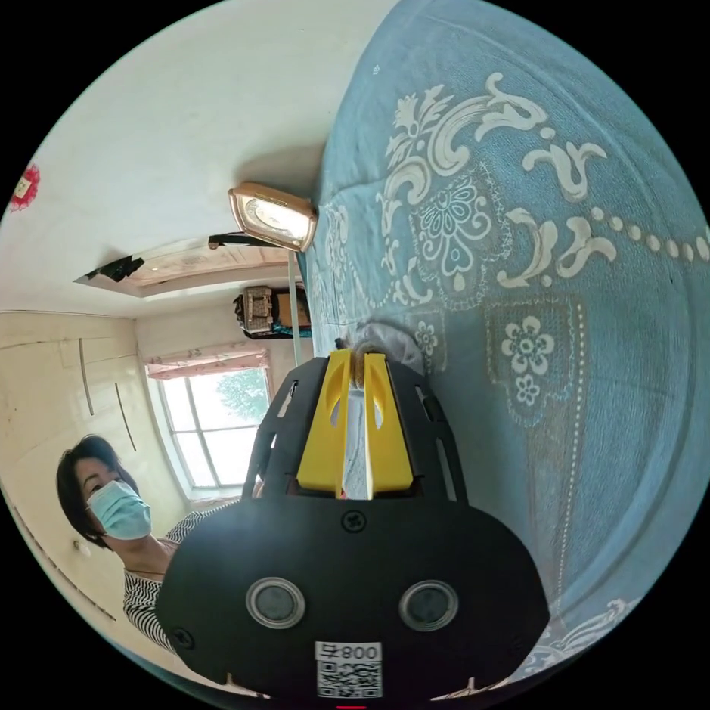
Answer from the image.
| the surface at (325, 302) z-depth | 688 mm |
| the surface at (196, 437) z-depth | 2892 mm |
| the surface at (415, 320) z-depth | 223 mm |
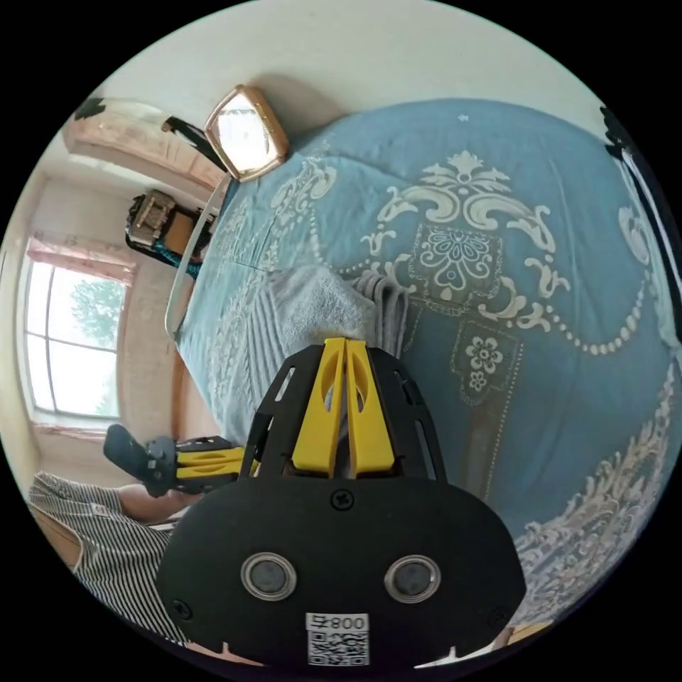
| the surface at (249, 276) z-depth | 423 mm |
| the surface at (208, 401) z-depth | 464 mm |
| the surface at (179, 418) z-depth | 2503 mm |
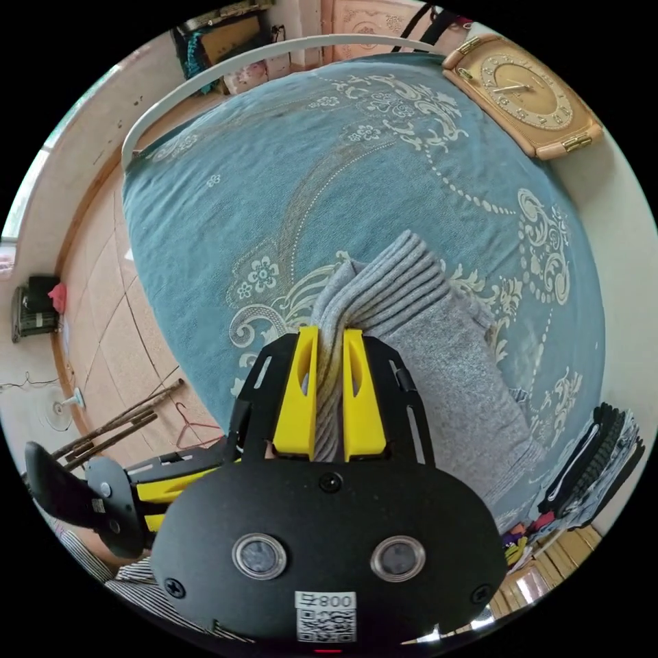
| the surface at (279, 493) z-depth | 41 mm |
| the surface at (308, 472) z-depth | 46 mm |
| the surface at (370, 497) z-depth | 41 mm |
